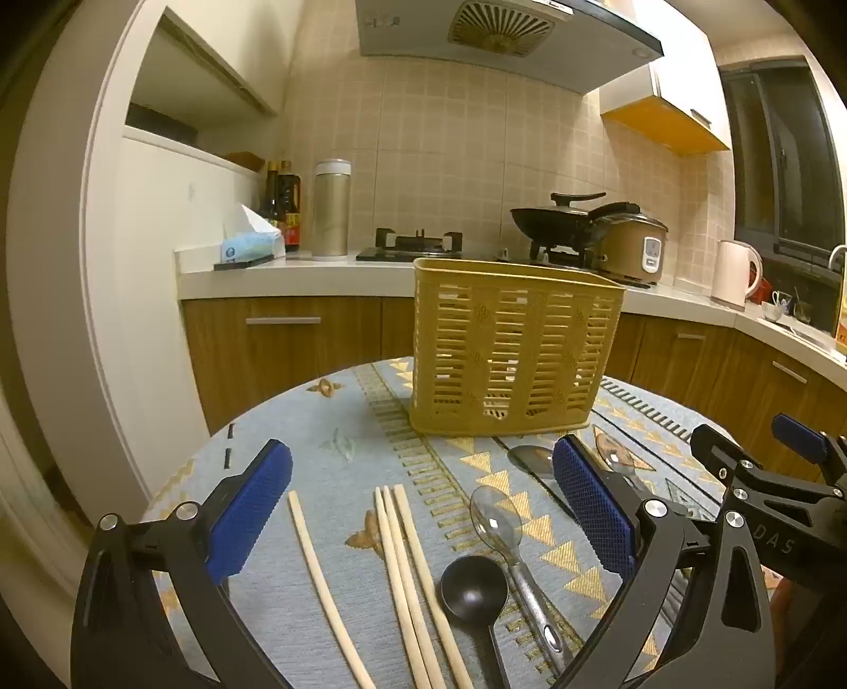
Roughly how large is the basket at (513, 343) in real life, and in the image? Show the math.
Real span ≈ 16.1 cm
Opposite edges: (512, 434), (519, 264)
Span in pixels = √((519 - 512)² + (434 - 264)²) = 170 px
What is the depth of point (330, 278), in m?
0.51
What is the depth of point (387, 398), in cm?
34.1
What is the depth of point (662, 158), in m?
1.01
